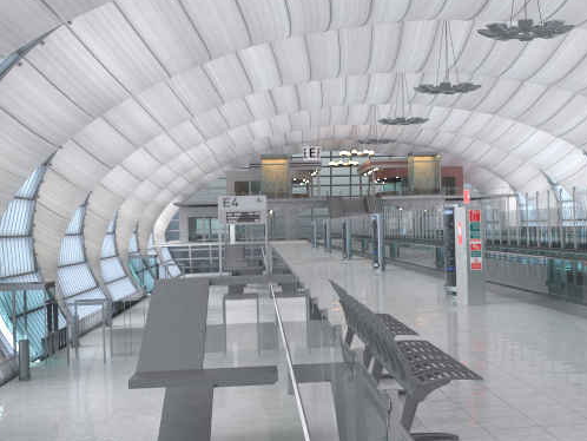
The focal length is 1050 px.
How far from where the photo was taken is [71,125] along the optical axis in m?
49.6

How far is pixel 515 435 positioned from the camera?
7314 mm

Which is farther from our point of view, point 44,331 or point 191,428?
point 44,331

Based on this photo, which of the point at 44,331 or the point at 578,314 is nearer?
the point at 578,314

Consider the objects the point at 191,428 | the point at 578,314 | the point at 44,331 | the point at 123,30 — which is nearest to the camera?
the point at 578,314

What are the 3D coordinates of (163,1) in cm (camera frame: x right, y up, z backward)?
(-541, 919, -4478)

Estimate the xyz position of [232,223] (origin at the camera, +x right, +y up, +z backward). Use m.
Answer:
(-1.94, -0.09, -34.45)

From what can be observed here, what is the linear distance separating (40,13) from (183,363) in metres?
11.3

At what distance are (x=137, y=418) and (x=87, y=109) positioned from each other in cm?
1720

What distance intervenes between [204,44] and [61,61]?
6.59m

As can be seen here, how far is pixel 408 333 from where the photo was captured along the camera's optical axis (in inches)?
400

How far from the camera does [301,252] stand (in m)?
62.1

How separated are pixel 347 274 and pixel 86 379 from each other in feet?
63.4

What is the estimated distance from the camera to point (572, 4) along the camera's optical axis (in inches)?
1938

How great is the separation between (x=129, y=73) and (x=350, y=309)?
3878 centimetres

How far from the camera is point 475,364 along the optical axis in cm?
1104

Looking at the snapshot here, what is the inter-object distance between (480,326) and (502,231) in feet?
43.1

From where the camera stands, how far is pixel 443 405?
8696 mm

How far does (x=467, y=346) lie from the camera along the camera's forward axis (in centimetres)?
1275

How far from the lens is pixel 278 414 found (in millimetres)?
36820

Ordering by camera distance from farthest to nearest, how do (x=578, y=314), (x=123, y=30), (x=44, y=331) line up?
(x=44, y=331), (x=123, y=30), (x=578, y=314)

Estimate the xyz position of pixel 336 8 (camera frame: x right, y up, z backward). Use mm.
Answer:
(2016, 9836, -48599)
